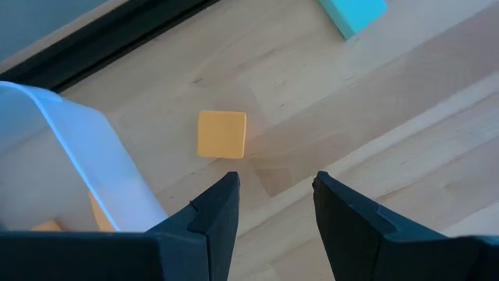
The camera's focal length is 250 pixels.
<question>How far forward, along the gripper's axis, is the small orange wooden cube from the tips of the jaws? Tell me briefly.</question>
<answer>The small orange wooden cube: 56 mm.</answer>
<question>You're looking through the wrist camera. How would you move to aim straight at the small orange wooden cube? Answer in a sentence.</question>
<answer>I'd say 30 mm to the left and 6 mm up.</answer>
